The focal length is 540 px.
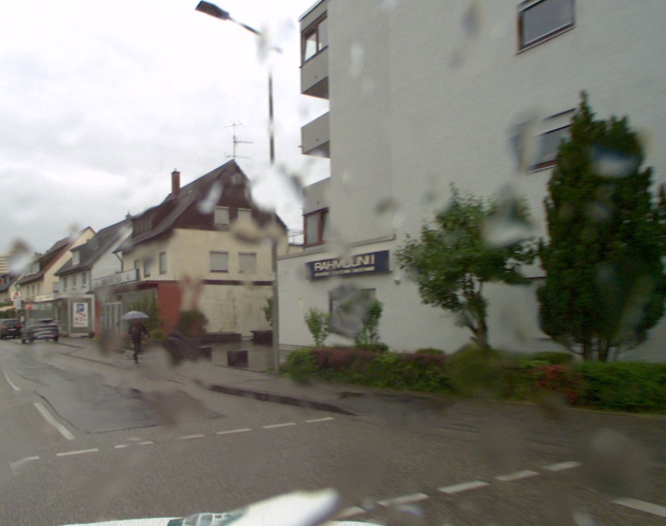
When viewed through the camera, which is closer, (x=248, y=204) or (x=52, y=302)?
(x=248, y=204)

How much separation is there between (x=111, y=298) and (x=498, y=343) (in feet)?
83.5

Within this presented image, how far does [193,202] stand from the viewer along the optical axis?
98.9ft

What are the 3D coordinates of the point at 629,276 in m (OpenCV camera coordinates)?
(3.94, 0.24, 8.75)

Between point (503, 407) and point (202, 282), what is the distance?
2072 cm

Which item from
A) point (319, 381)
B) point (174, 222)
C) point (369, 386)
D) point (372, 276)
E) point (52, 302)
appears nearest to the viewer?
point (369, 386)

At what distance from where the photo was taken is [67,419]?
7543mm

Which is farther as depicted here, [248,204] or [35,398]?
[248,204]

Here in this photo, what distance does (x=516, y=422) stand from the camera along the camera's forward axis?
758 cm

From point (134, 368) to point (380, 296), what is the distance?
768cm

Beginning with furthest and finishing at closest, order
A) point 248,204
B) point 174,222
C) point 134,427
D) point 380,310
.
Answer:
point 248,204
point 174,222
point 380,310
point 134,427

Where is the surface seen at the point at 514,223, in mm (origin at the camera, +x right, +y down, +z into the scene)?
(3215, -680, 11408)

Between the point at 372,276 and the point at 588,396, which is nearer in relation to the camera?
the point at 588,396

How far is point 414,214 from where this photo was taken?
16160 millimetres

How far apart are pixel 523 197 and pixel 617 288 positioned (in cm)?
516

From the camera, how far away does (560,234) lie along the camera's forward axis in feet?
31.2

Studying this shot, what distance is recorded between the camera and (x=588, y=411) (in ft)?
27.2

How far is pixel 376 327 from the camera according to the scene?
17.1 metres

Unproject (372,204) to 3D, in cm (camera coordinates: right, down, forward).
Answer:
(119, -212, 2132)

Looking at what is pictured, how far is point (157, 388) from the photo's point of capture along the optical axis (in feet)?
36.4

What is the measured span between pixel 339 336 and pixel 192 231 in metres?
15.1

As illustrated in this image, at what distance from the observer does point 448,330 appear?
15077 millimetres

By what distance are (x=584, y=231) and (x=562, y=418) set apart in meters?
2.73
